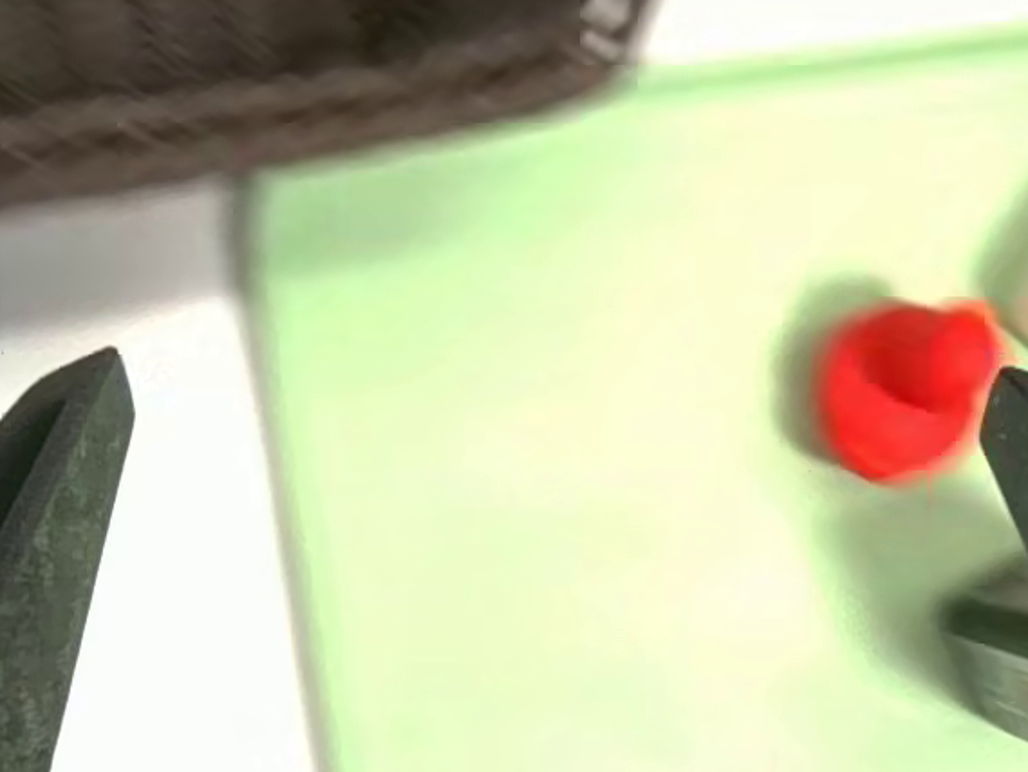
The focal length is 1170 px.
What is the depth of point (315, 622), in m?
0.31
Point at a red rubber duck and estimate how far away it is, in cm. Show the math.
Location: (909, 360)
Edge pixels: (910, 302), (910, 480)
Size in pixels = 480 - 302 = 178 px
Real size ≈ 4.6 cm
Distance = focal length * real size / size in pixels = 1170 * 4.6 / 178 = 30.2 cm
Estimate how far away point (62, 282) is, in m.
0.31
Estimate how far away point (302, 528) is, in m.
0.31
